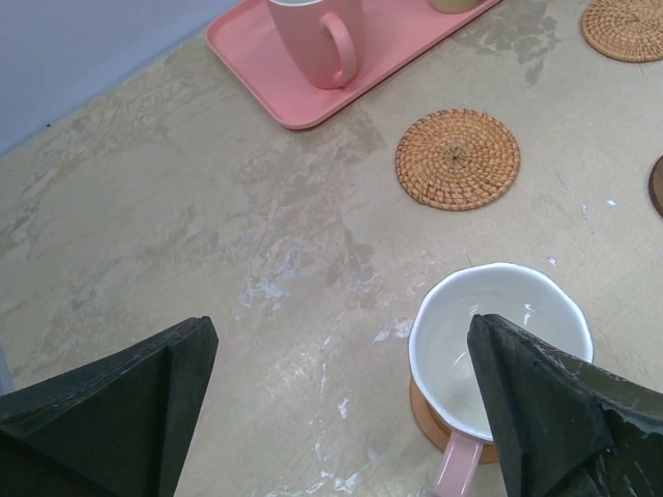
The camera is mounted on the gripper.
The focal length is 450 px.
* **the woven coaster located at x=456, y=161 z-depth:** 38.9 centimetres
* **true distance the woven coaster located at x=456, y=161 to the pink cup located at x=319, y=25:** 16.2 centimetres
* **the pink cup located at x=319, y=25 camera range:** 36.9 centimetres
